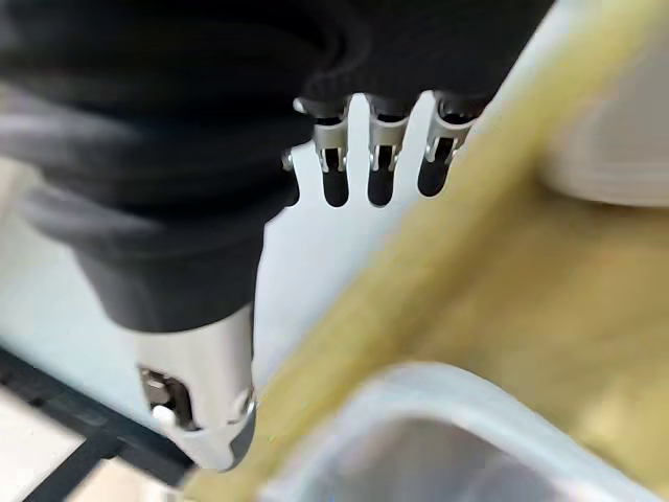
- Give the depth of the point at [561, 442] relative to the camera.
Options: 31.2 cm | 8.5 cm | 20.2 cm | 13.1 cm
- 13.1 cm
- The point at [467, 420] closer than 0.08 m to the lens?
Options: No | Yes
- No
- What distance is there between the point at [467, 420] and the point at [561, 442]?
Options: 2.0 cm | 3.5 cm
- 3.5 cm
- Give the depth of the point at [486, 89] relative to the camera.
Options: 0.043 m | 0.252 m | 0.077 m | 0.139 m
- 0.077 m
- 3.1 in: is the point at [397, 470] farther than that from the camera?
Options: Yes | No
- Yes
